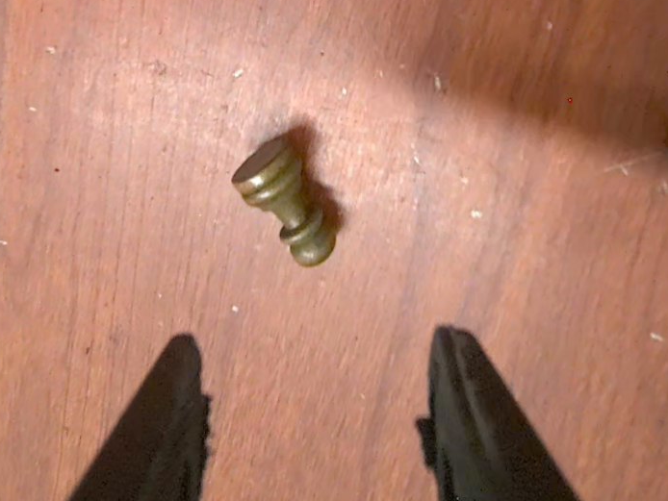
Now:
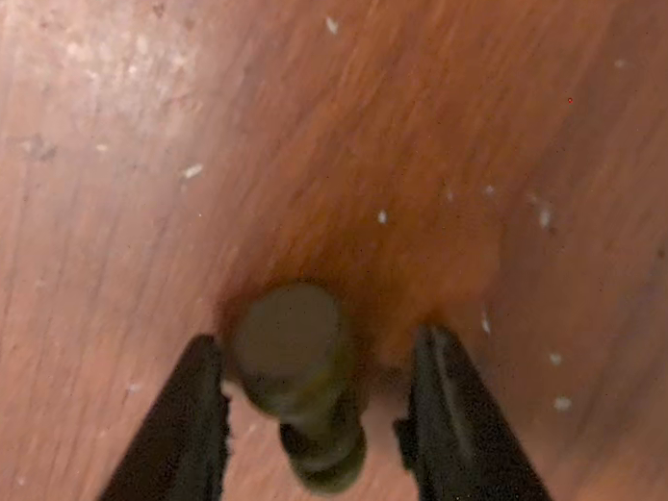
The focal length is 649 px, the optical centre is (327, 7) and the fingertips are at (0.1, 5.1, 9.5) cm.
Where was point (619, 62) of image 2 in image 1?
out of view
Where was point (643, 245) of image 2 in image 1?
[499, 94]
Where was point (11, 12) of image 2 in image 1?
out of view
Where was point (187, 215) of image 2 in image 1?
[237, 102]
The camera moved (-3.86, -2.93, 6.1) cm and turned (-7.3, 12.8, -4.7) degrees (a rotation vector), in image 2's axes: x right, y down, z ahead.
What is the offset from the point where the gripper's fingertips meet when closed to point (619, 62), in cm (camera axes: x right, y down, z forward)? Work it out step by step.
In image 1: out of view, so can't triangulate
Estimated depth ≈ 8.1 cm
Right of the camera = (x - centre x) * depth / focal length = (619 - 327) * 8.1 / 649 = 3.6 cm
Down from the camera = (y - centre y) * depth / focal length = (62 - 7) * 8.1 / 649 = 0.7 cm
From the fingertips = (right, down, depth) - fingertips = (3.6, 0.7, 8.1) - (0.1, 5.1, 9.5) = (3.5, -4.4, -1.4) cm
Between the fingers? no
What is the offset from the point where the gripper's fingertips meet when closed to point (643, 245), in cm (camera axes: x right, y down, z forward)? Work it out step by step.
In image 1: (499, 94)
Lens distortion: small
With the camera's turn undone = (499, 94) rotated by (7.3, -12.8, 4.7) degrees = (345, 17)
Disparity in x = 345 - 643 = -298 px
Pixels from centre = 345 - 327 = 18 px
Depth = (focal length * move right - pixels from centre * move ahead) / disparity = (649 * (-3.86) - 18 * 6.1) / (-298) = (-2505.14 - 109.8) / (-298) = -2614.94 / (-298) = 8.8 cm
Right of the camera ≈ 4.3 cm
Down from the camera ≈ 3.0 cm
From the fingertips = (right, down, depth) - fingertips = (4.3, 3.0, 8.8) - (0.1, 5.1, 9.5) = (4.2, -2.1, -0.7) cm
Between the fingers? no
